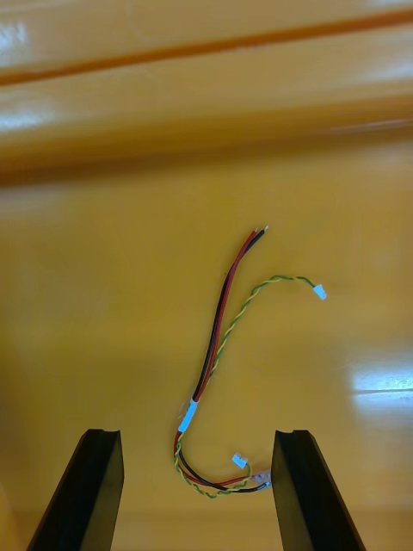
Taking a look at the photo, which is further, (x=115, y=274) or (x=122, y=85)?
(x=115, y=274)

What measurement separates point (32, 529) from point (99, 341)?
0.560 feet

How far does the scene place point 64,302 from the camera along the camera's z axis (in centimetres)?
17.9

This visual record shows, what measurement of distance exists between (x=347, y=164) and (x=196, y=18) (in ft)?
0.308

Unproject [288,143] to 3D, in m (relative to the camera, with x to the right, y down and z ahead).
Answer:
(0.039, -0.057, 0.146)

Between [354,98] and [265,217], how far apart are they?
0.077 meters

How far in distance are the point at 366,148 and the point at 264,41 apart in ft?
0.275

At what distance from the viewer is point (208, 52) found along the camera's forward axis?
0.083 metres

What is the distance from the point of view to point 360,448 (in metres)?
0.198

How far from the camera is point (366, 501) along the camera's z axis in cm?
21.2

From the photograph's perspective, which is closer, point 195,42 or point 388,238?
point 195,42

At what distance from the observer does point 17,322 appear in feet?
0.607

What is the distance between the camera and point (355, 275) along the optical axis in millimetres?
163

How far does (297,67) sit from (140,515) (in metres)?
0.267

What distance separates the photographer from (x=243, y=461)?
20.7cm

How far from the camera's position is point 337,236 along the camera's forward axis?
0.158m

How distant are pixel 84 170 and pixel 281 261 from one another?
0.101 m

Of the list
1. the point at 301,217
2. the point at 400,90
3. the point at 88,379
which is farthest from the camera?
the point at 88,379

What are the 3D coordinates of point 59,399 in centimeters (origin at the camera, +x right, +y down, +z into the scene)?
(-8.3, 7.4, 20.1)

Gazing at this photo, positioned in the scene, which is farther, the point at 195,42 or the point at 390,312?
the point at 390,312

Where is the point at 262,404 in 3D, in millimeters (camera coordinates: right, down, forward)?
(36, 73, 192)

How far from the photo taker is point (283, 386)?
0.187m

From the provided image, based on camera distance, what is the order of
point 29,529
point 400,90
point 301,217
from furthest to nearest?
point 29,529, point 301,217, point 400,90
